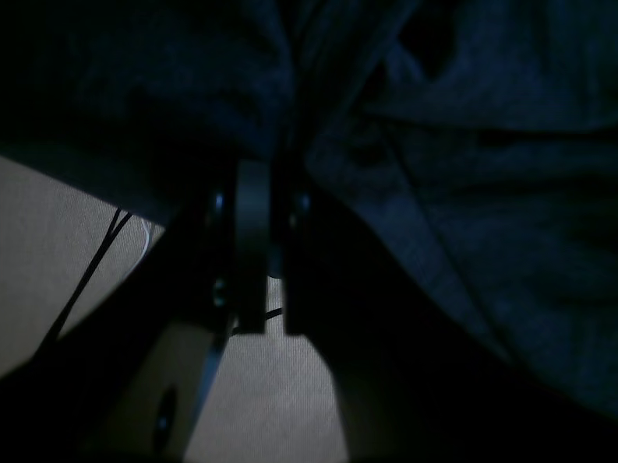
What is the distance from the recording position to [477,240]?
0.432 feet

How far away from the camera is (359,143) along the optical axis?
116mm

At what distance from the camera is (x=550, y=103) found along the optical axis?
11.3 centimetres

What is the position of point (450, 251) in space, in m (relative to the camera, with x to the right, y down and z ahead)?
(0.042, 0.006, 0.133)

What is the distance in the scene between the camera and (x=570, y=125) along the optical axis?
0.12 metres

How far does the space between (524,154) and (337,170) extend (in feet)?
0.16

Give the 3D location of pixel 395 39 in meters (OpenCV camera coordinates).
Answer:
(0.021, -0.048, 0.106)

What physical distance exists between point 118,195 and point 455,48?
0.11 metres

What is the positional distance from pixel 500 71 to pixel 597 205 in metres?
0.05

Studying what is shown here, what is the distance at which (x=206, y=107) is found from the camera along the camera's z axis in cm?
11.6

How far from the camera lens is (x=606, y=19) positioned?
108 mm

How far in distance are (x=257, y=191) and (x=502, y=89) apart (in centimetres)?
6.7

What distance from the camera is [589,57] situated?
0.11 meters

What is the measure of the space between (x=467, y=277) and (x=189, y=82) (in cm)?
10.1

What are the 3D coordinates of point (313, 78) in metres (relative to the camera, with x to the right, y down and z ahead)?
(0.001, -0.039, 0.109)

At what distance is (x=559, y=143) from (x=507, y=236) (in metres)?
0.03

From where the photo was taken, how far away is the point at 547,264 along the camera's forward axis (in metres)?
0.14

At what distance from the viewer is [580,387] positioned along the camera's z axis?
0.511 feet
